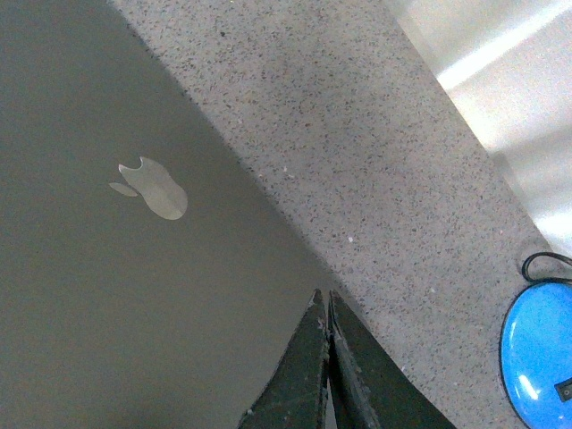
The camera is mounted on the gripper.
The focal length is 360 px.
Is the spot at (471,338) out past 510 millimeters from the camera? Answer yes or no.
No
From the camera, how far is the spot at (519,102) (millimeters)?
291 millimeters
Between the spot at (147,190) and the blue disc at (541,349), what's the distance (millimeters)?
334 millimeters
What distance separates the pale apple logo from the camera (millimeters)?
223 millimeters
